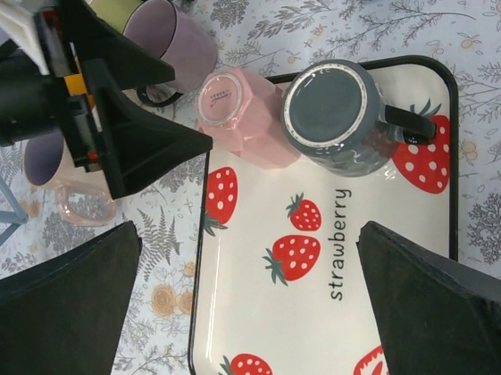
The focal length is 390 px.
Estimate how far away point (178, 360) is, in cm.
45.8
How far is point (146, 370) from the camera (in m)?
0.479
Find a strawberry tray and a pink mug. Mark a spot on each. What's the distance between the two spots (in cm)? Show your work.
Strawberry tray: at (284, 331), depth ≈ 39.3 cm
Pink mug: at (239, 101), depth ≈ 32.7 cm
Offset across the image ≈ 22.5 cm
Depth offset = 39.3 - 32.7 = 6.6 cm
Total distance = √(offset across the image² + depth offset²) = √(22.5² + 6.6²) = 23.4 cm
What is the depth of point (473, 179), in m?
0.330
